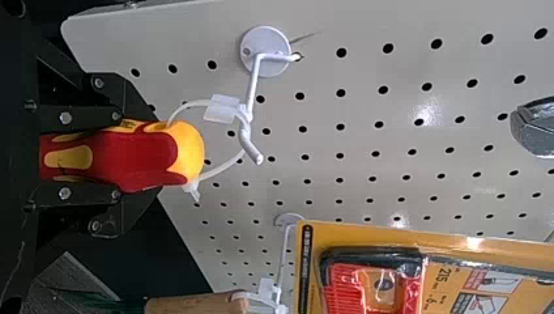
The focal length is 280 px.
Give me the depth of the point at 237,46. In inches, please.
Depth: 7.3 inches.

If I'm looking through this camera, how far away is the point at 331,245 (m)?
Somewhere near 0.211 metres.

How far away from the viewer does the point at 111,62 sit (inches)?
Looks like 7.8 inches.

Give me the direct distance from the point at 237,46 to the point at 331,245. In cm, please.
Roughly 15.6 centimetres.

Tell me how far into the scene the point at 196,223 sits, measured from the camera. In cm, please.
The camera is 31.6 centimetres from the point at 196,223.

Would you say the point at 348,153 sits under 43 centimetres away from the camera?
Yep

